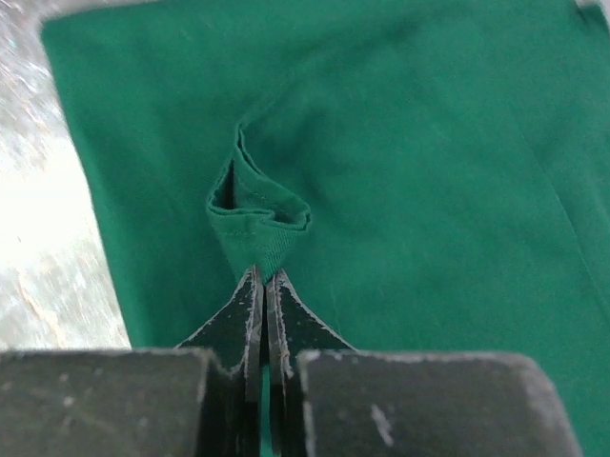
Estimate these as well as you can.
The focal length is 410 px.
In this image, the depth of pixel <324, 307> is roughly 24.0 cm.
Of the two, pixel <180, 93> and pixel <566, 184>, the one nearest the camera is pixel <180, 93>.
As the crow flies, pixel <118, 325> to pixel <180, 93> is 15.2 cm.
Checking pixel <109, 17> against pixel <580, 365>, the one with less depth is pixel <109, 17>.
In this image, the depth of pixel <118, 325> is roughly 25.6 cm.
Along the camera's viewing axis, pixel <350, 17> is 22.6 cm out.
